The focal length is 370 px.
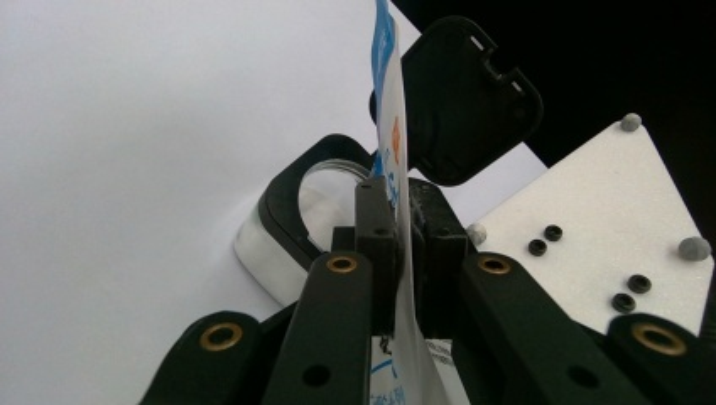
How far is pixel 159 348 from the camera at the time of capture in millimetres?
196

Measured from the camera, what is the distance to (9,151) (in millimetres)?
198

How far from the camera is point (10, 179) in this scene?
19.4 centimetres

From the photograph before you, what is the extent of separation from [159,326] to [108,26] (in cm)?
21.0

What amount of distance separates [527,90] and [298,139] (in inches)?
6.95

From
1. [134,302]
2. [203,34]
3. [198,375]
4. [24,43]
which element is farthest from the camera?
[203,34]

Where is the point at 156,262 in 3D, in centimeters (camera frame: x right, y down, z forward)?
(-11.7, 3.5, 21.1)

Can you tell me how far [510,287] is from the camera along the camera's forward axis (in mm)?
68

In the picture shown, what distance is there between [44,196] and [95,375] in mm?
99

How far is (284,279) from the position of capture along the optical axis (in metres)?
0.212

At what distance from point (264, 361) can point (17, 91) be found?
9.97 inches

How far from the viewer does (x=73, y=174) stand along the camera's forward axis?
20.9 centimetres

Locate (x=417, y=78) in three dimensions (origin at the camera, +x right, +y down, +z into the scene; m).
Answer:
(0.031, -0.065, 0.192)

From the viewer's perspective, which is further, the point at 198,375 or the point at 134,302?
the point at 134,302

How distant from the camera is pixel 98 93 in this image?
233mm

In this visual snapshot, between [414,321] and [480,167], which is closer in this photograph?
[414,321]

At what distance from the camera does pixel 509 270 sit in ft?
0.242
